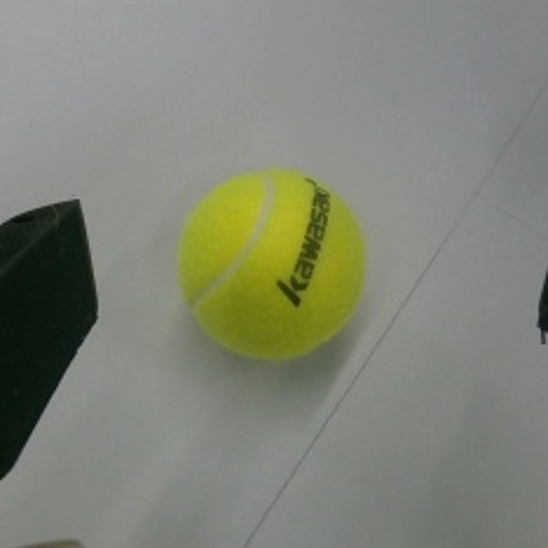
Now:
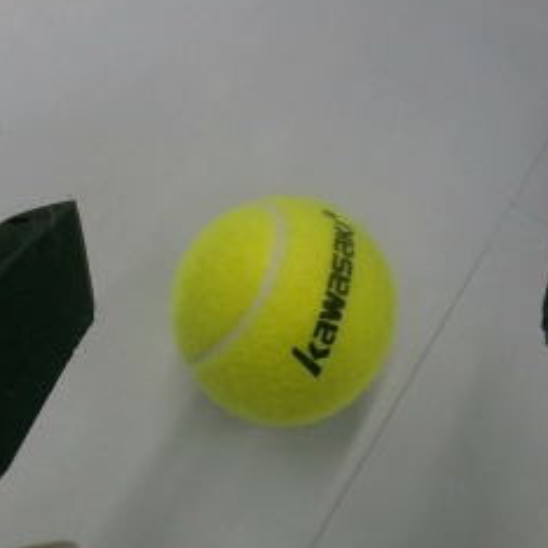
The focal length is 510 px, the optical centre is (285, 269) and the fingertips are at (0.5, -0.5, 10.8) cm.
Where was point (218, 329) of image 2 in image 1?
[217, 266]
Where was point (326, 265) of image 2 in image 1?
[306, 216]
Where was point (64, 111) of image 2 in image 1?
[82, 113]
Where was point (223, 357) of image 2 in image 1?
[220, 290]
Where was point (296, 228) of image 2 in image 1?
[282, 188]
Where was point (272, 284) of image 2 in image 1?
[261, 230]
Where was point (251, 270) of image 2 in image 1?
[245, 218]
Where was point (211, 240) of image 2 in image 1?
[213, 199]
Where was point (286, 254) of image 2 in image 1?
[273, 206]
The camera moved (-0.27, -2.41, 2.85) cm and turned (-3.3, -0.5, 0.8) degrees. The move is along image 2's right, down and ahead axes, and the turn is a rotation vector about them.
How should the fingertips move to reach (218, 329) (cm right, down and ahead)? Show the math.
In image 1: (217, 266)
Lens distortion: small
Without the rotation = (217, 266) rotated by (3.3, 0.5, -0.8) degrees = (221, 238)
Disparity in y = 238 - 329 = -91 px
Pixels from centre = 238 - 269 = -31 px
Depth = (focal length · move down - pixels from centre · move ahead) / disparity = (510 · (-2.41) - (-31) · 2.85) / (-91) = (-1229.1 - (-88.35)) / (-91) = -1140.75 / (-91) = 12.5 cm
Right of the camera = (x - centre x) · depth / focal length = (218 - 285) · 12.5 / 510 = -1.6 cm
Down from the camera = (y - centre y) · depth / focal length = (329 - 269) · 12.5 / 510 = 1.5 cm
From the fingertips = (right, down, depth) - fingertips = (-1.6, 1.5, 12.5) - (0.5, -0.5, 10.8) = (-2.1, 2.0, 1.7) cm
Is that point where the fingertips would close? no
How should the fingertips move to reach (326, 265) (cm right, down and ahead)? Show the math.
In image 1: (306, 216)
Lens distortion: small
Without the rotation = (306, 216) rotated by (3.3, 0.5, -0.8) degrees = (310, 186)
Disparity in y = 186 - 265 = -79 px
Pixels from centre = 186 - 269 = -83 px
Depth = (focal length · move down - pixels from centre · move ahead) / disparity = (510 · (-2.41) - (-83) · 2.85) / (-79) = (-1229.1 - (-236.55)) / (-79) = -992.55 / (-79) = 12.6 cm
Right of the camera = (x - centre x) · depth / focal length = (326 - 285) · 12.6 / 510 = 1.0 cm
Down from the camera = (y - centre y) · depth / focal length = (265 - 269) · 12.6 / 510 = -0.1 cm
From the fingertips = (right, down, depth) - fingertips = (1.0, -0.1, 12.6) - (0.5, -0.5, 10.8) = (0.5, 0.4, 1.8) cm
Is that point where the fingertips would close? no
